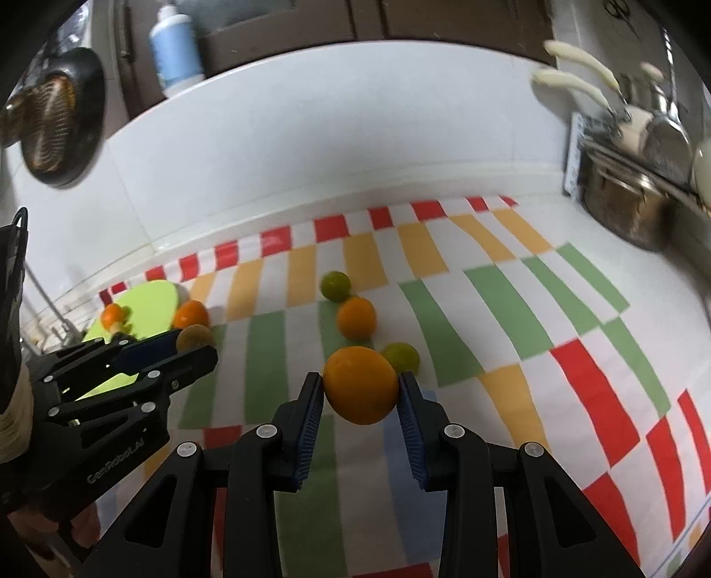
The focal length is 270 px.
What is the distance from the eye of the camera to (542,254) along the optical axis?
259 mm

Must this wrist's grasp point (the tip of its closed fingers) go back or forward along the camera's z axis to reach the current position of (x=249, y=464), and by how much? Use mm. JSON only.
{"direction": "back", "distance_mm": 68}

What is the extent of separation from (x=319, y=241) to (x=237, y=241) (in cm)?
11.8

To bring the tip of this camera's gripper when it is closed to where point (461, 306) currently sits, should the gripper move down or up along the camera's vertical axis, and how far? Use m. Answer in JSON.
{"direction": "up", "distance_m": 0.036}

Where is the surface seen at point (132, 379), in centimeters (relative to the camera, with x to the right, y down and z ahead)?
(-22.2, 7.2, 19.3)

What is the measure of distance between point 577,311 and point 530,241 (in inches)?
4.61

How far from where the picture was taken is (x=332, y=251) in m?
0.32

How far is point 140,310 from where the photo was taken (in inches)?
11.41

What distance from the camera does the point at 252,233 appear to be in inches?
13.45

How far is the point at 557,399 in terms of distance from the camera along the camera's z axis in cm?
14.7

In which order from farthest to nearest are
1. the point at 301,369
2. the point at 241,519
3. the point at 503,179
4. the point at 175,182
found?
the point at 503,179 > the point at 175,182 > the point at 301,369 > the point at 241,519

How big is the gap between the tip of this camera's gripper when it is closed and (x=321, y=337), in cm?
10.0

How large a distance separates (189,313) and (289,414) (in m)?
0.20

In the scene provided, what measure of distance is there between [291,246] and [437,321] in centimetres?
21.3

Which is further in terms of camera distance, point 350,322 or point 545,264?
point 545,264

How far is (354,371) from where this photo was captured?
108 mm

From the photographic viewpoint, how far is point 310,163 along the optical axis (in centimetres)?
31.2

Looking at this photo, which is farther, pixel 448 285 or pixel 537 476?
pixel 448 285

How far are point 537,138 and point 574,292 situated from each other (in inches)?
11.62

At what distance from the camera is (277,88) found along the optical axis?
0.772 feet

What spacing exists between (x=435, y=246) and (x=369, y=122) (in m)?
0.18

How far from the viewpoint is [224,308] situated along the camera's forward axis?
0.27m

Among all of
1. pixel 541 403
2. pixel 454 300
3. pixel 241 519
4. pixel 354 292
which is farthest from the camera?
pixel 354 292

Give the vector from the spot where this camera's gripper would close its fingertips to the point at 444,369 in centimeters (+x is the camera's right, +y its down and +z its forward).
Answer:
(5.9, 0.9, 5.6)

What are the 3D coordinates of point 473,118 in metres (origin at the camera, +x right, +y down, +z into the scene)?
(0.160, -0.264, 0.295)

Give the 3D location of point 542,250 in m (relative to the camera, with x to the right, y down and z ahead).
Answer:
(0.213, -0.065, 0.263)

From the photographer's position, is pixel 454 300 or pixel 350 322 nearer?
pixel 350 322
